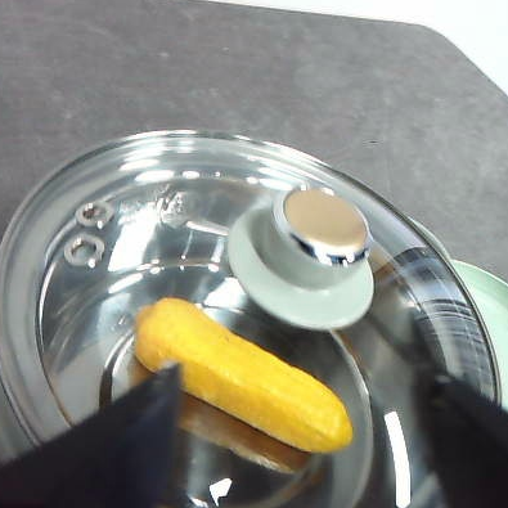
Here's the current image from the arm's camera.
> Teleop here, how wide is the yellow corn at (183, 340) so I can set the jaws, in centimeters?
3.8 centimeters.
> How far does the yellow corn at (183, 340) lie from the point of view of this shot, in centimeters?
31.2 centimeters.
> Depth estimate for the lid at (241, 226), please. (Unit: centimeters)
26.7 centimeters.
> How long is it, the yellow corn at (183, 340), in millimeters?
135 millimeters.
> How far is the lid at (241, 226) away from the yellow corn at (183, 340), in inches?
3.2 inches.
